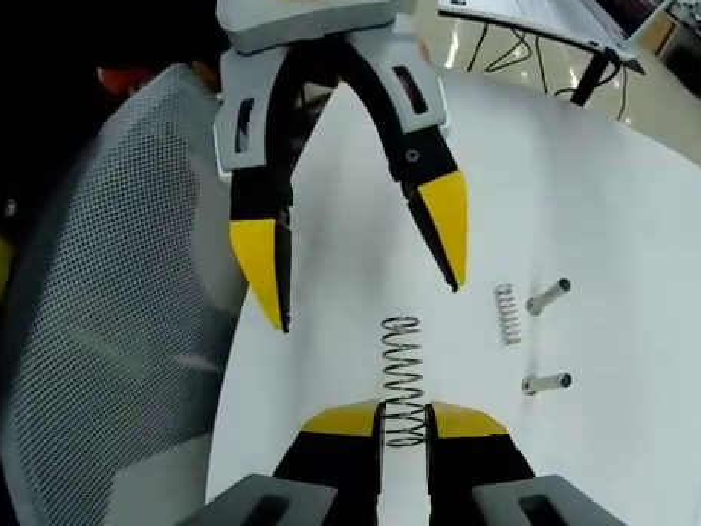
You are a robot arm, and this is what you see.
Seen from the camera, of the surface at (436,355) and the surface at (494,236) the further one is the surface at (494,236).
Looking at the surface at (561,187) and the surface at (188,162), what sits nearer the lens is the surface at (188,162).
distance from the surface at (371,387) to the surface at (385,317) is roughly 6.0 cm
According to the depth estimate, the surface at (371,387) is 24.6 cm from the camera.
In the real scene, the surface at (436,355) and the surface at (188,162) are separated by 26.5 cm, point to point.
